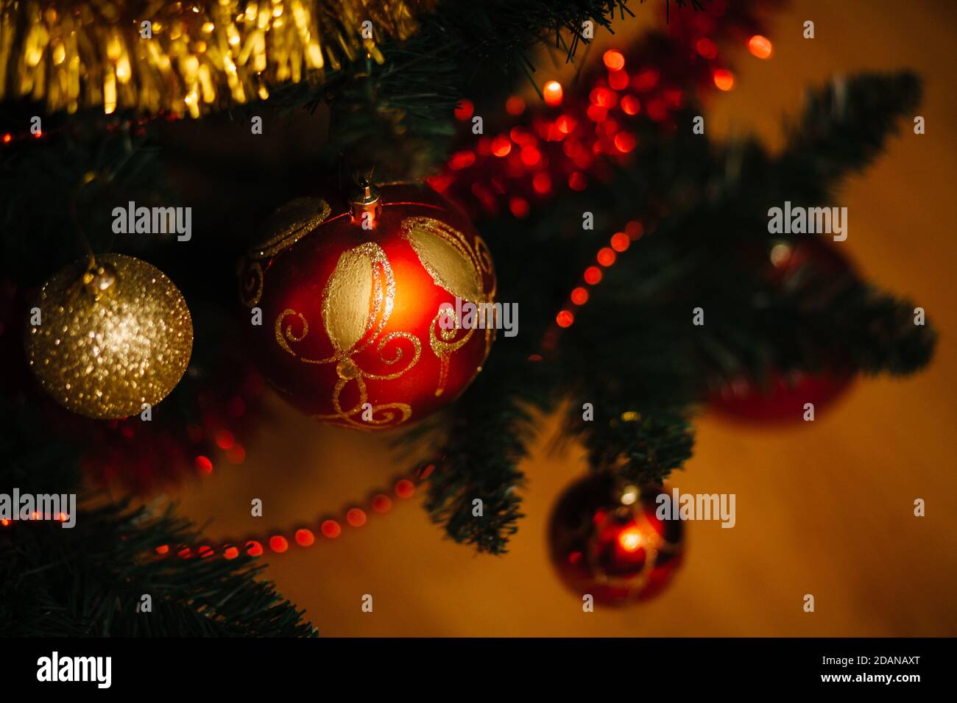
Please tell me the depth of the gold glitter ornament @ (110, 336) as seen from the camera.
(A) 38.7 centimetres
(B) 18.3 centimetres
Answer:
A
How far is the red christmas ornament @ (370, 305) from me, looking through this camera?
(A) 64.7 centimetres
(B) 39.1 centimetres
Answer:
B
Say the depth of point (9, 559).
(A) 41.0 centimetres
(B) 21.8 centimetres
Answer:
A
